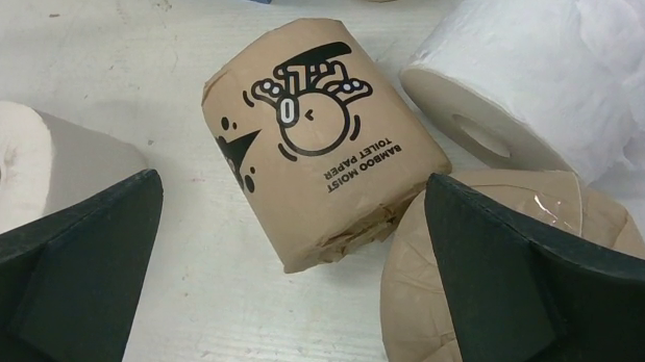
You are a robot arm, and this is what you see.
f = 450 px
- If the white roll near column 542, row 72 and the printed tan roll near column 332, row 153 traded places in a tray, with the printed tan roll near column 332, row 153 moving to where the white roll near column 542, row 72 is, which way in the image would the printed tan roll near column 332, row 153 move, right or left? Answer in JSON.
- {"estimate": "right"}
- Would a sideways shift to the camera's left take the gripper away from or toward the white roll near column 542, row 72? Answer in JSON.
- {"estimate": "away from"}
